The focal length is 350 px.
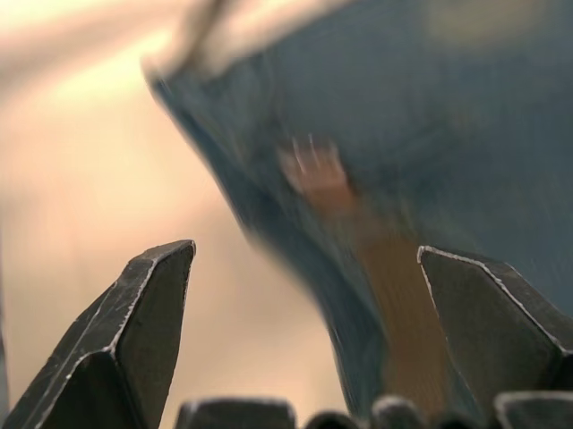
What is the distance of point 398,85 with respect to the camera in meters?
0.305

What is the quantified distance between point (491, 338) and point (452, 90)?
277 mm

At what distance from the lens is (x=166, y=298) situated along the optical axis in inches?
3.13

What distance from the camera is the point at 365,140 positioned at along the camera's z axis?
0.877ft

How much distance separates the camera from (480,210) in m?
0.229

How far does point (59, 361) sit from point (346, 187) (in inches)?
8.08

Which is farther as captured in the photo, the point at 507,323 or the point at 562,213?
the point at 562,213

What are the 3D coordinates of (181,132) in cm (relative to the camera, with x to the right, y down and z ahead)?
(-8.6, -6.8, 28.8)

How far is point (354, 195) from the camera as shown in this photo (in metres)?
0.237

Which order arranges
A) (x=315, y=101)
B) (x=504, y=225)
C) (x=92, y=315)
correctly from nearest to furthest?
(x=92, y=315) < (x=504, y=225) < (x=315, y=101)

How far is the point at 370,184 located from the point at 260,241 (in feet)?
0.279

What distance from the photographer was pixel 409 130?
271 mm

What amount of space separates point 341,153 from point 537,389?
21.3cm

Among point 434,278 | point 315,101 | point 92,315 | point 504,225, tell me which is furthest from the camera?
point 315,101

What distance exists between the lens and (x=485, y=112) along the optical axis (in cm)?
27.7

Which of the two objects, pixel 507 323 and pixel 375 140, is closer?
pixel 507 323

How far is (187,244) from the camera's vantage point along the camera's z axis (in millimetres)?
100

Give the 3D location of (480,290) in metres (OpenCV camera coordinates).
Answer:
(0.042, 0.016, 0.076)

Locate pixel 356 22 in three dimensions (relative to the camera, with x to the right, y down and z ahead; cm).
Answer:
(7.5, -20.4, 36.6)

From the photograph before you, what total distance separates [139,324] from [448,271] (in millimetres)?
74

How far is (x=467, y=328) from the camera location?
0.081m

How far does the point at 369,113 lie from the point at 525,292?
0.239 metres

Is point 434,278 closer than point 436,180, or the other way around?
point 434,278
